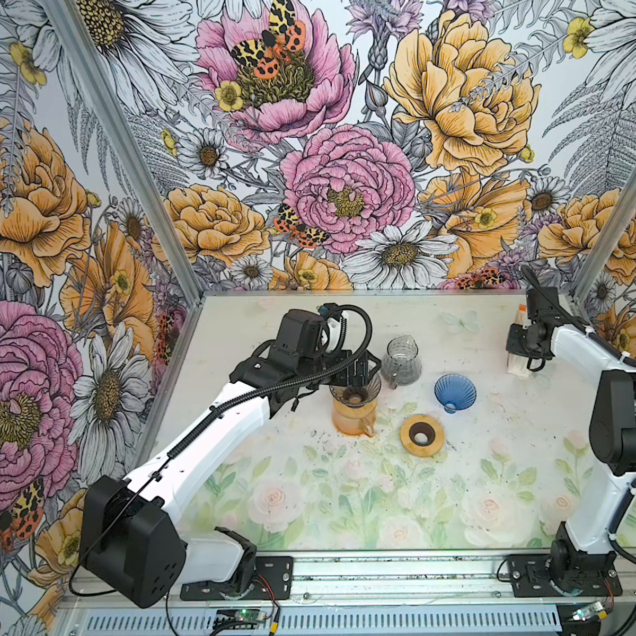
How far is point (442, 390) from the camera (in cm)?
96.3
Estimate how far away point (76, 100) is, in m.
0.778
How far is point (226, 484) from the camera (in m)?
0.869
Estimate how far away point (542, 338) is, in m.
0.747
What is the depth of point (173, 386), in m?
1.031
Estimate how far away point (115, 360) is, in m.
0.898
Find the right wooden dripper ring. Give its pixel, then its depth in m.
(422, 451), 0.892 m
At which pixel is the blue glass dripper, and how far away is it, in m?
(454, 392), 0.975 m
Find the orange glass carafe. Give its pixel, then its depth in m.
(347, 420), 0.894 m
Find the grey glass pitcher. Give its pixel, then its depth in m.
(406, 368), 0.989 m
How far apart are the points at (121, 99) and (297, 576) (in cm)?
103.6
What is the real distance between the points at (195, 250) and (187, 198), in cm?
17.2
